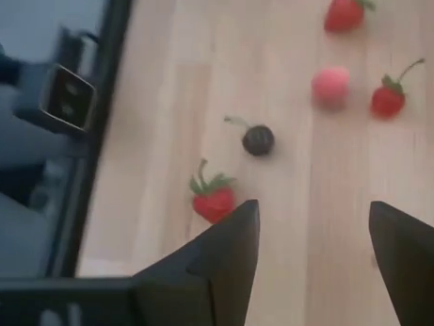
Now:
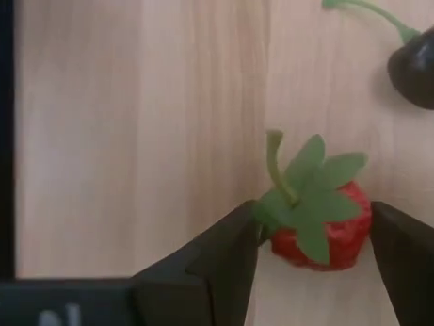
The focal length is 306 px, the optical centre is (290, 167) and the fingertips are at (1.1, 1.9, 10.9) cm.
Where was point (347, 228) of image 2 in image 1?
[222, 192]
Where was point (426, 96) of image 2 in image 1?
[255, 150]
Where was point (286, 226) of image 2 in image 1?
[202, 193]
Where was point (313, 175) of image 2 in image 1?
[217, 182]
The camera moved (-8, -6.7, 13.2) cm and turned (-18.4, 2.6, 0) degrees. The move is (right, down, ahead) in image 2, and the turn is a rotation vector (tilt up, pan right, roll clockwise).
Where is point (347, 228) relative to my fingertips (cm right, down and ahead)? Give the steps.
In image 1: (222, 192)
Lens distortion: small
With the camera's turn undone = (222, 192) rotated by (18.4, -2.6, 0) degrees = (205, 92)
Shift in x = 205 - 347 = -142 px
Pixels from centre = 205 - 290 = -85 px
Depth = (focal length * move right - pixels from centre * move ahead) / shift = (306 * (-8) - (-85) * 13.2) / (-142) = (-2448 - (-1122)) / (-142) = -1326 / (-142) = 9.3 cm
Right of the camera = (x - centre x) * depth / focal length = (347 - 290) * 9.3 / 306 = 1.7 cm
Down from the camera = (y - centre y) * depth / focal length = (228 - 167) * 9.3 / 306 = 1.9 cm
From the fingertips = (right, down, depth) - fingertips = (1.7, 1.9, 9.3) - (1.1, 1.9, 10.9) = (0.6, 0.0, -1.6) cm
Would closing now pinch that exact spot? yes
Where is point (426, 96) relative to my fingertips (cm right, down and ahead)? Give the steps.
In image 1: (255, 150)
Lens distortion: small
With the camera's turn undone = (255, 150) rotated by (18.4, -2.6, 0) degrees = (238, 45)
Shift in x = 238 - 426 = -188 px
Pixels from centre = 238 - 290 = -52 px
Depth = (focal length * move right - pixels from centre * move ahead) / shift = (306 * (-8) - (-52) * 13.2) / (-188) = (-2448 - (-686.4)) / (-188) = -1761.6 / (-188) = 9.4 cm
Right of the camera = (x - centre x) * depth / focal length = (426 - 290) * 9.4 / 306 = 4.2 cm
Down from the camera = (y - centre y) * depth / focal length = (96 - 167) * 9.4 / 306 = -2.2 cm
From the fingertips = (right, down, depth) - fingertips = (4.2, -2.2, 9.4) - (1.1, 1.9, 10.9) = (3.1, -4.1, -1.5) cm
Would closing now pinch that exact spot? no
